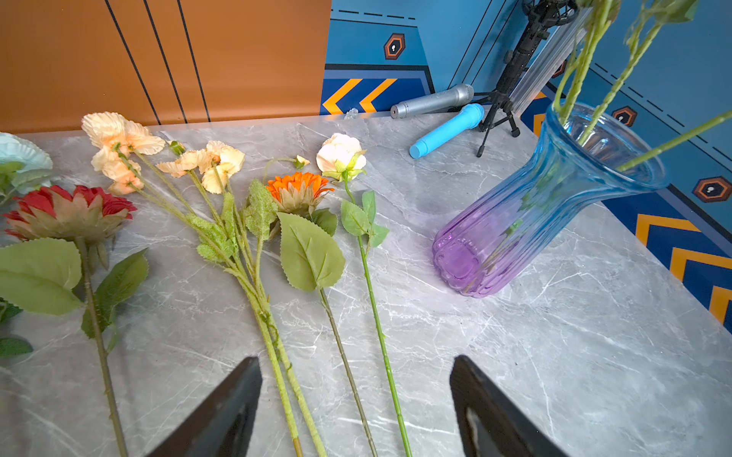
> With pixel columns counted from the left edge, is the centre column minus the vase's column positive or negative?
negative
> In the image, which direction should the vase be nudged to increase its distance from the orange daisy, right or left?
right
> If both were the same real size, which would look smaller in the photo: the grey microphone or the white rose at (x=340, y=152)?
the grey microphone
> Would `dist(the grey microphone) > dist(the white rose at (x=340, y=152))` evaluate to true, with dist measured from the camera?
yes
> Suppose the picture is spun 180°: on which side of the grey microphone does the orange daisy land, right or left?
right
